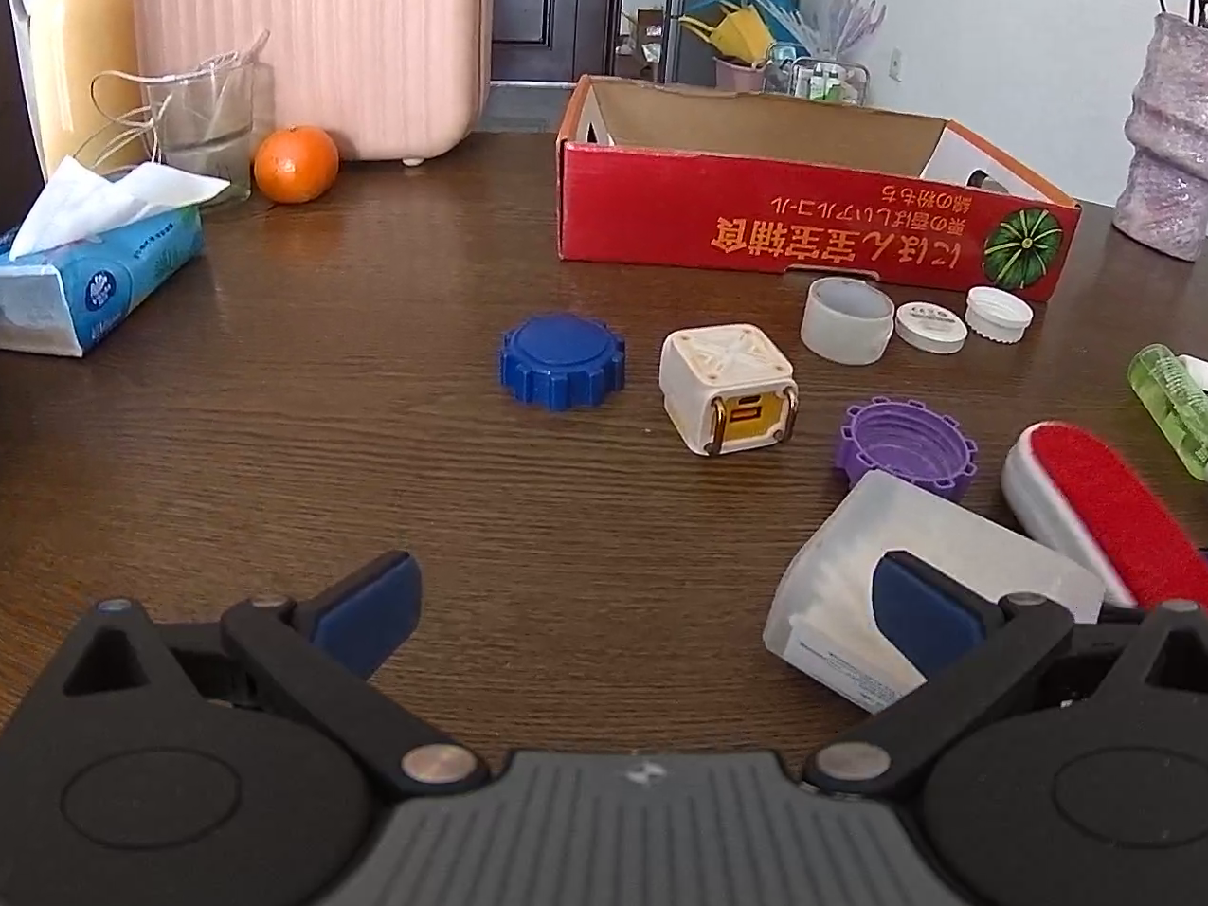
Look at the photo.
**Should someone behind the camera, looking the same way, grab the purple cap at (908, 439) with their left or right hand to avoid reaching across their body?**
Right.

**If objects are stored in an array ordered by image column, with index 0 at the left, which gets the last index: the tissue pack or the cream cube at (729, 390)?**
The cream cube.

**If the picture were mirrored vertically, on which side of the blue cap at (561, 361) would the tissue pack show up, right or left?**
Left.

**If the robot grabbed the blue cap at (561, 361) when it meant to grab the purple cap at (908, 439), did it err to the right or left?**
Left.

